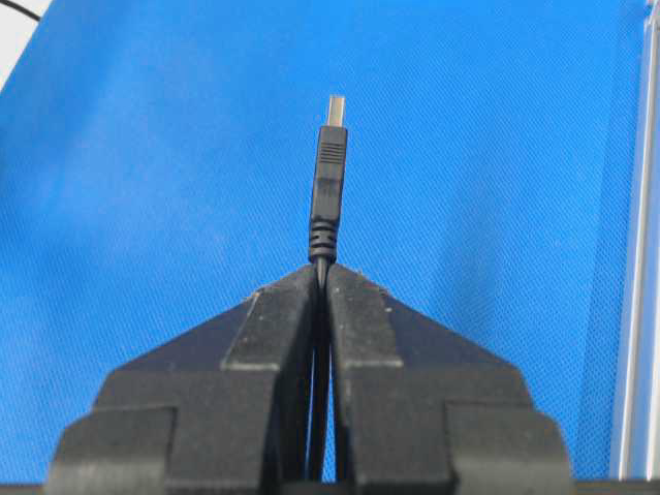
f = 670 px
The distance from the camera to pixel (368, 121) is 26 cm.
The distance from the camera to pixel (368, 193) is 25 cm.
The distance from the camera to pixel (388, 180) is 25 cm.
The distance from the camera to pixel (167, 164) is 26 cm.
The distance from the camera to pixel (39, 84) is 28 cm.
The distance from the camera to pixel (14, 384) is 22 cm.
